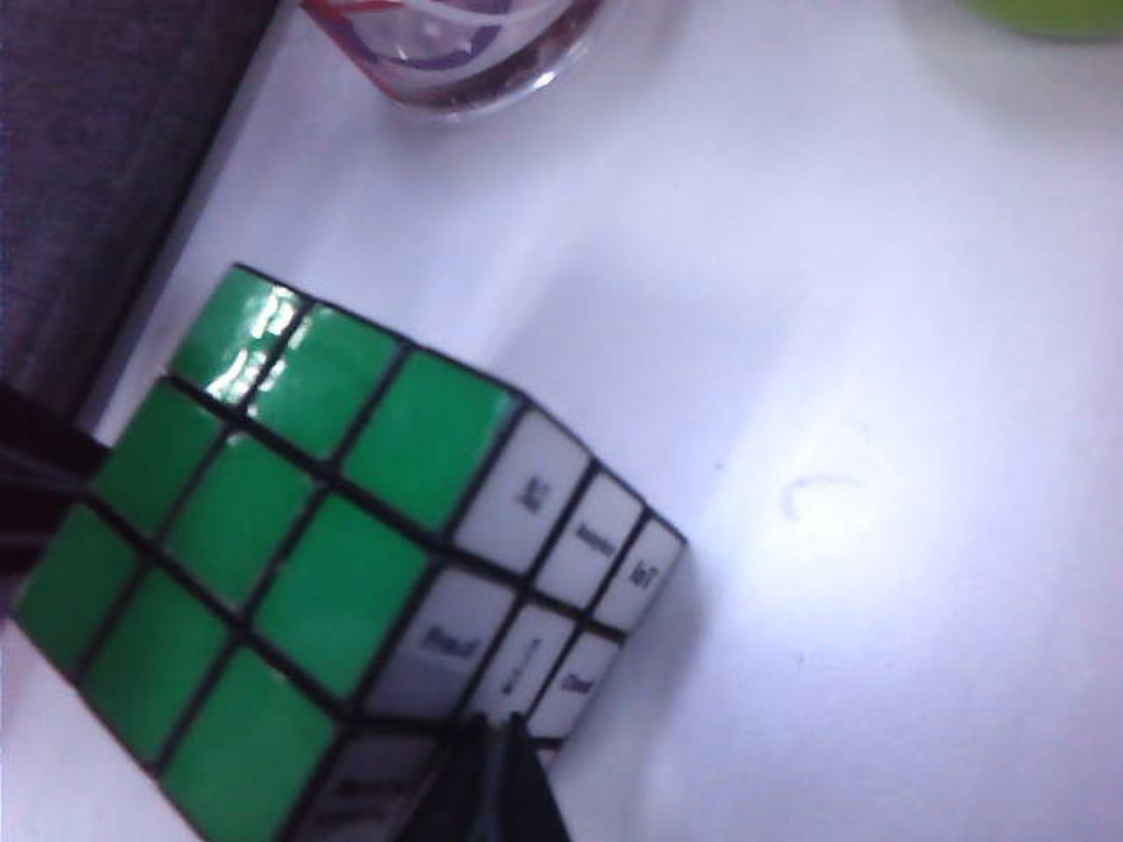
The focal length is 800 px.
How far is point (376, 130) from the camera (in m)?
0.203
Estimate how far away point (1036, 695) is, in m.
0.104
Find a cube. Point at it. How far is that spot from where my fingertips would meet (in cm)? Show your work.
Where the fingertips would meet: pixel (497, 729), depth ≈ 9.6 cm
Cube: pixel (337, 551), depth ≈ 8.2 cm
Ahead = object depth - fingertip depth = 8.2 - 9.6 = -1.4 cm
Right of the fingertips ≈ -1.5 cm
Down from the fingertips ≈ -2.3 cm
Straight-line distance = √(ahead² + right² + down²) = √((-1.4)² + (-1.5)² + (-2.3)²) = 3.1 cm
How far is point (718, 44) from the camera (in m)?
0.165
